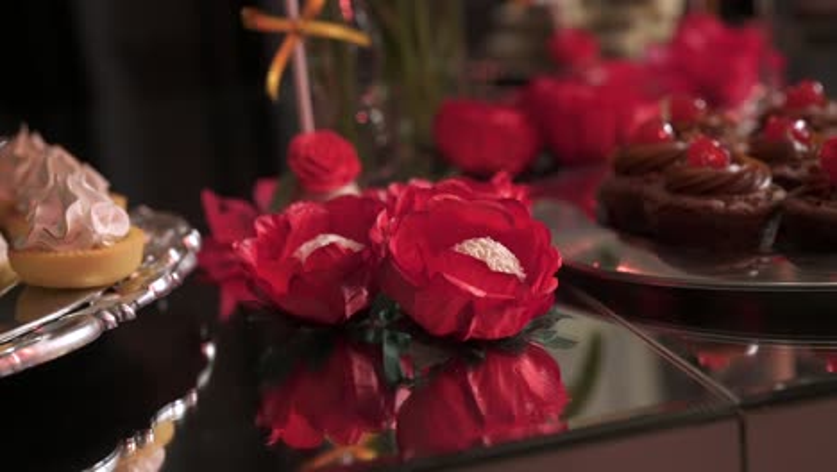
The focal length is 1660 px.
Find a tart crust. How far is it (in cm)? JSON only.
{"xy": [79, 263], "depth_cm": 75.0}
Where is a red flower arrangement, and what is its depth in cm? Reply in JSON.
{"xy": [392, 254], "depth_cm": 72.2}
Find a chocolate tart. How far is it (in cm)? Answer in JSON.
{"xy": [716, 206], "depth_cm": 80.6}
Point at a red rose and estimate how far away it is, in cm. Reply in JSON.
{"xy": [465, 263], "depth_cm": 70.4}
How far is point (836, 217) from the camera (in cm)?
77.5
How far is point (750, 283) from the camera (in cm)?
75.1
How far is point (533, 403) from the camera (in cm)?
67.5
